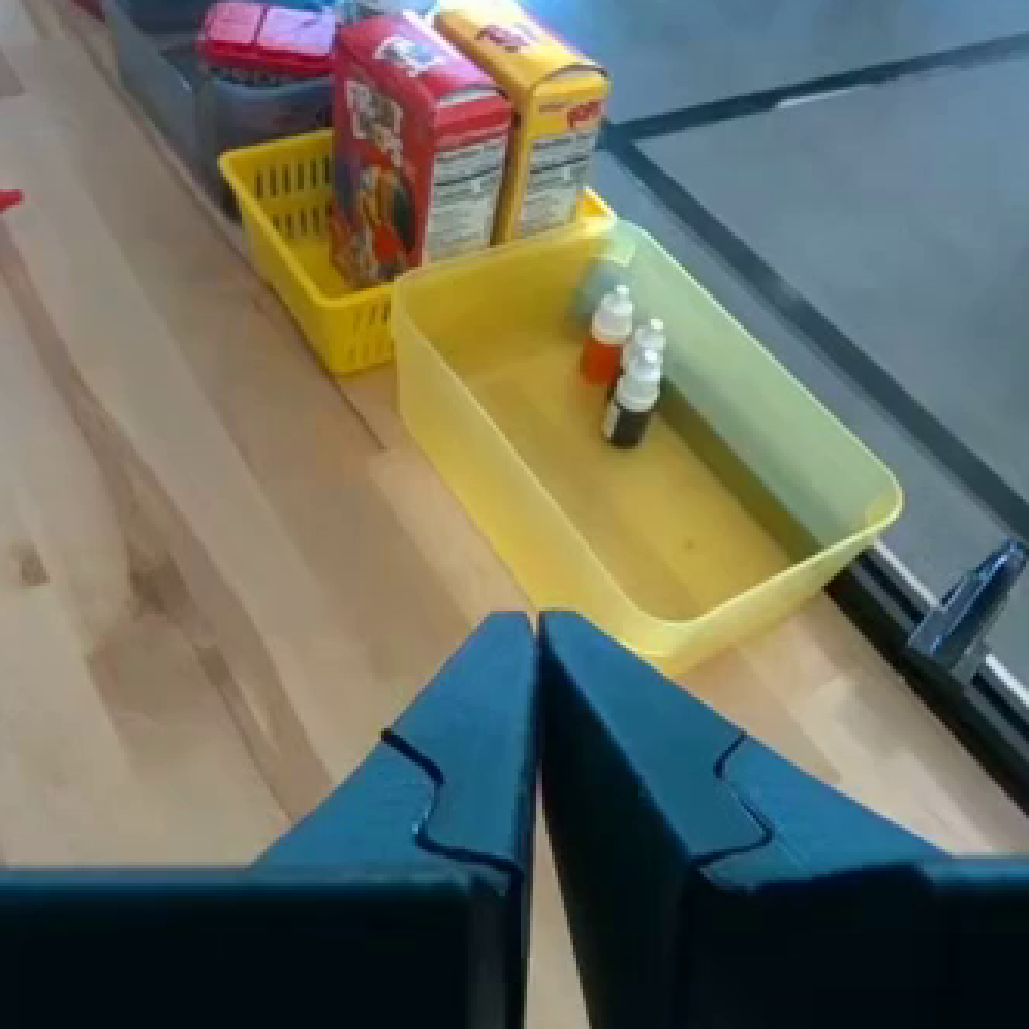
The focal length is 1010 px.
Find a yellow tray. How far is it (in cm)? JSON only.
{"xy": [664, 516], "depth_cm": 42.6}
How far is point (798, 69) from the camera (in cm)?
243.1
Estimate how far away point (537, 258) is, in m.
0.437
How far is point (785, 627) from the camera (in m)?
0.400
